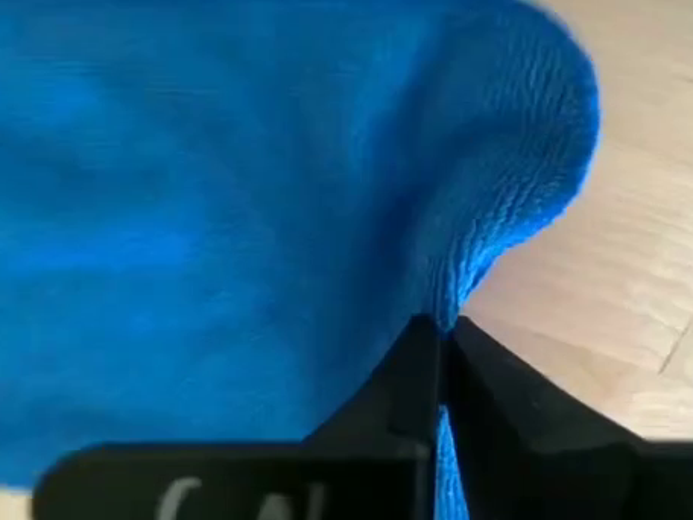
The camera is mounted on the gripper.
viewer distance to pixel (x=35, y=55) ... 4.9 inches
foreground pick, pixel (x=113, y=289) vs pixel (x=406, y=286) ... Pixel (x=406, y=286)
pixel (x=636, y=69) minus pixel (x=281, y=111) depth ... -1.0 inches
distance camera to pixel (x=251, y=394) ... 5.5 inches
